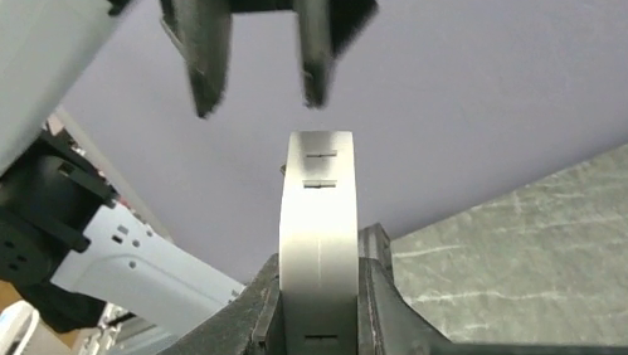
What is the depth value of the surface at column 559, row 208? 634 mm.
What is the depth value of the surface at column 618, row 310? 495 mm.
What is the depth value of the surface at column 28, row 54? 313 mm.
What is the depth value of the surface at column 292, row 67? 651 mm.
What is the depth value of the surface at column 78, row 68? 320 mm.
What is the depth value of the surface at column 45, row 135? 405 mm.
